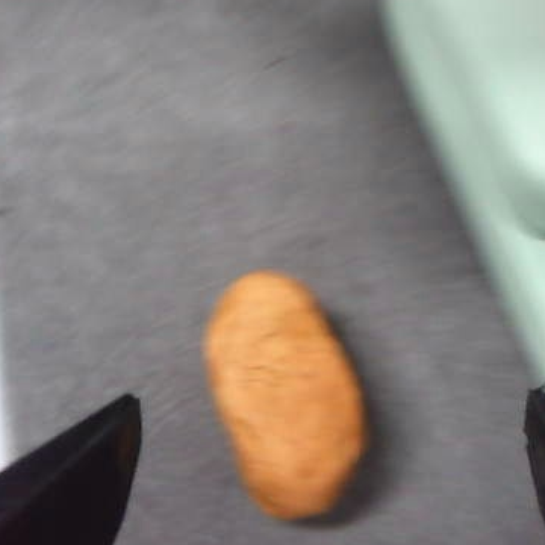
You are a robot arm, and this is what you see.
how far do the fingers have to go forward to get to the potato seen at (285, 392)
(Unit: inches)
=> Looks like 4.1 inches.
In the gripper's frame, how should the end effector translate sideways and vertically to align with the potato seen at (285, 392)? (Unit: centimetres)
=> It's 1.8 centimetres to the left and 6.3 centimetres down.
